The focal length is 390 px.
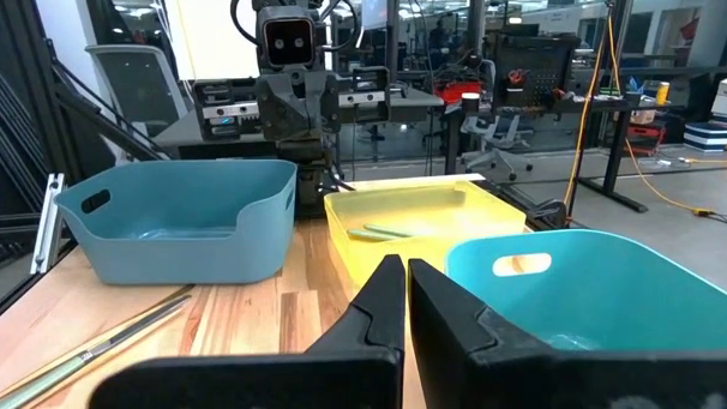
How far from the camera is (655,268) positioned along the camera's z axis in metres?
0.32

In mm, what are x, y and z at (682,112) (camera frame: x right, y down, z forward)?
(3719, -1079, 4371)

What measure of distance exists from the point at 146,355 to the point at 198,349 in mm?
49

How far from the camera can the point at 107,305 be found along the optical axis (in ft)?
1.55

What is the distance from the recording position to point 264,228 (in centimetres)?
47.3

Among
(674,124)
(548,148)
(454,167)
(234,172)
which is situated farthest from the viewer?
(674,124)

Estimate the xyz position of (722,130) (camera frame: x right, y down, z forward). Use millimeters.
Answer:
(3819, -791, 3964)

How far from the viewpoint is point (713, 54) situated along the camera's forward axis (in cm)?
423.6

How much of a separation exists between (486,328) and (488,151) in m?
3.76

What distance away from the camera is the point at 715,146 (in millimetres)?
3998

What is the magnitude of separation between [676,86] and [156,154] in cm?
546.5

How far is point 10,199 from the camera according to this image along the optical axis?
90.41 inches

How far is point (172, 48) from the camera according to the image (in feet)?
8.86

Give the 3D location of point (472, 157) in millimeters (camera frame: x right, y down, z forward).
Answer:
(1001, -431, 3551)

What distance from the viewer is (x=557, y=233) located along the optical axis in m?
0.37

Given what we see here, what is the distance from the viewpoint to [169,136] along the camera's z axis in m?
1.04

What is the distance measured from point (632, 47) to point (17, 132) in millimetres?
5514

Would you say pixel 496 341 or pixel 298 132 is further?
pixel 298 132

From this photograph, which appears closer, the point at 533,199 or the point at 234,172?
the point at 234,172

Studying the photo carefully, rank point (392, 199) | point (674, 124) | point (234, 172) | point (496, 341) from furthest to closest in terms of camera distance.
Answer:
1. point (674, 124)
2. point (392, 199)
3. point (234, 172)
4. point (496, 341)

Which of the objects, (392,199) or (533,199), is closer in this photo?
(392,199)

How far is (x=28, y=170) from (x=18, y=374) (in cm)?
266.4

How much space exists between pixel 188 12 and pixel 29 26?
7.897 ft
